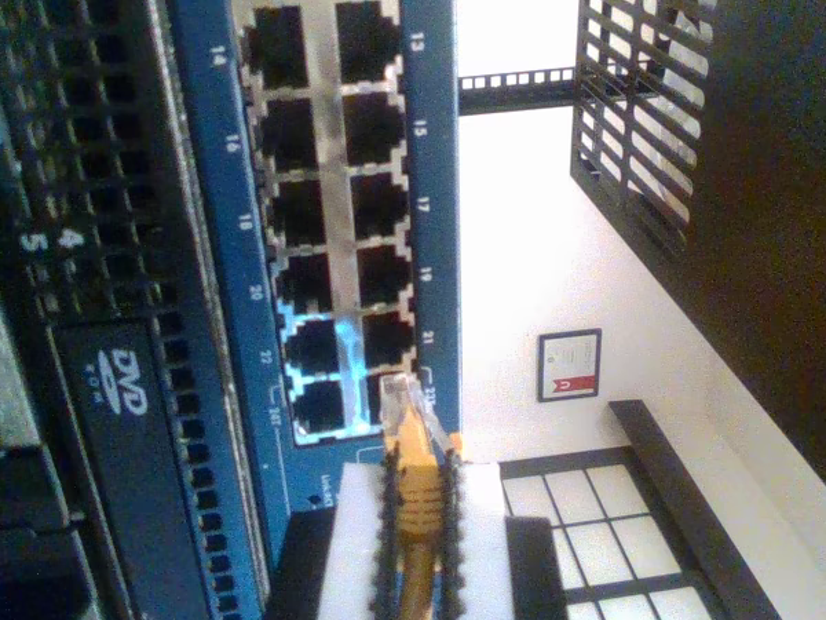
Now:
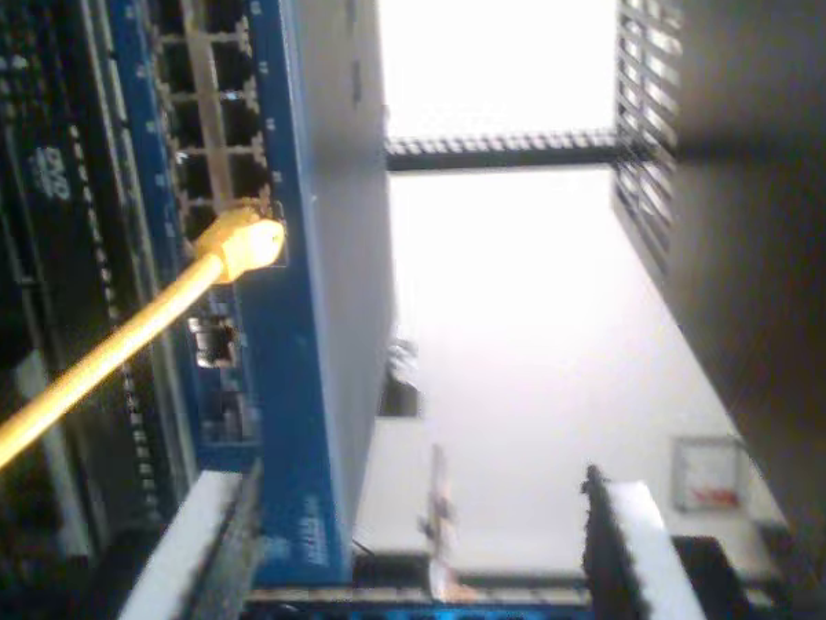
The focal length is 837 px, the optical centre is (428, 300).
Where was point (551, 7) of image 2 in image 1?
out of view
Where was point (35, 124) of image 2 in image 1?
[94, 319]
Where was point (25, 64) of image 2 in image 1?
[79, 240]
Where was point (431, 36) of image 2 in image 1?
out of view
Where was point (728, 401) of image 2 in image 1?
[794, 433]
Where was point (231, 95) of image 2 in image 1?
[376, 242]
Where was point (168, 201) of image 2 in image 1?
[275, 381]
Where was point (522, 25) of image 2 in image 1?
out of view
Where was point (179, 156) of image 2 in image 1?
[294, 324]
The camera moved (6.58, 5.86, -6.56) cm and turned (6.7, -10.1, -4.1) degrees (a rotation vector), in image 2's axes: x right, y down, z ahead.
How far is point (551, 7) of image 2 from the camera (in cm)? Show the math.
Match in image 1: out of view, so can't triangulate
Depth by eye ≈ 163.1 cm
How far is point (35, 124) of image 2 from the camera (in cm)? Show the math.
Match in image 1: (94, 319)
Lens distortion: small
With the camera's turn undone = (94, 319) rotated by (-6.7, 10.1, 4.1) degrees = (250, 396)
Parallax in y = 396 − 124 = 272 px
Pixels from centre = 396 − 300 = 96 px
Depth = (focal length × move down − pixels from centre × move ahead) ÷ parallax = (837 × 5.86 − 96 × (-6.56)) ÷ 272 = (4904.82 − (-629.76)) ÷ 272 = 5534.58 ÷ 272 = 20.3 cm
